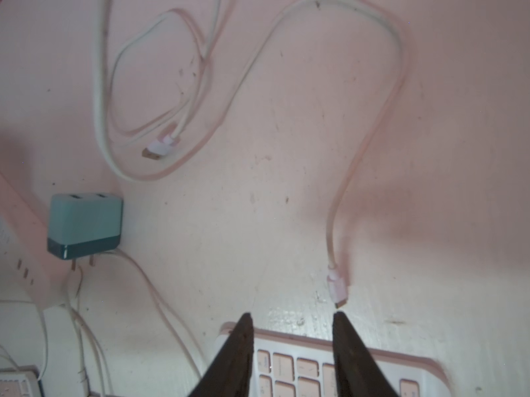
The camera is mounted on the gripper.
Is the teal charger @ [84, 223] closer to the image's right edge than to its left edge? No
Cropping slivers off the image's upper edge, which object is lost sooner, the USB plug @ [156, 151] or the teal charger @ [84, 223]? The USB plug
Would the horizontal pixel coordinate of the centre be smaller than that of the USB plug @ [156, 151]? No
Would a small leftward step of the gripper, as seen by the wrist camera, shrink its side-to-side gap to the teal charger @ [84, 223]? Yes
